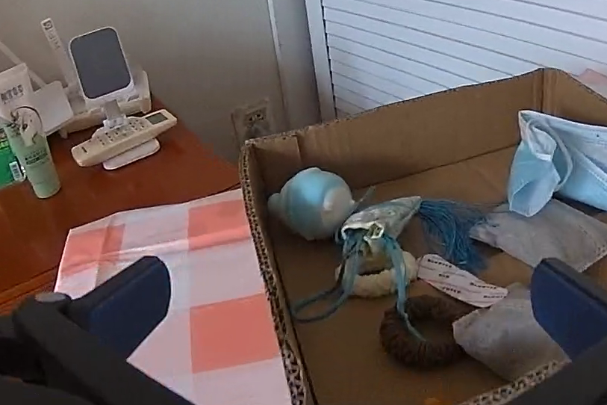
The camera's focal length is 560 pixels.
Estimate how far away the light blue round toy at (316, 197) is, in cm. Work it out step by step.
True size ~ 4.5 cm
Edge pixels: (291, 229), (335, 174)
Size in the image = sqrt((335 - 291)**2 + (229 - 174)**2) = 70 px
Distance = focal length * true size / size in the image = 560 * 4.5 / 70 = 36.0 cm
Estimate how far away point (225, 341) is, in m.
0.32
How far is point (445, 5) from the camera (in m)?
0.74
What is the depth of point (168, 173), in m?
0.61
